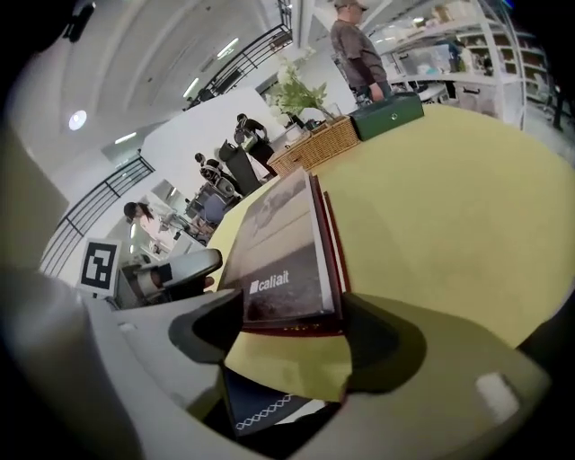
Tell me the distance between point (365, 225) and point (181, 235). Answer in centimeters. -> 127.5 cm.
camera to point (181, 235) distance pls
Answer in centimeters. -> 94.8 cm.
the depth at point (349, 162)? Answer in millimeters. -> 331 mm.
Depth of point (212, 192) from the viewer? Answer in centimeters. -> 330.6 cm.
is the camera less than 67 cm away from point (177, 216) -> No.
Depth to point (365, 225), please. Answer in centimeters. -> 18.8 cm.
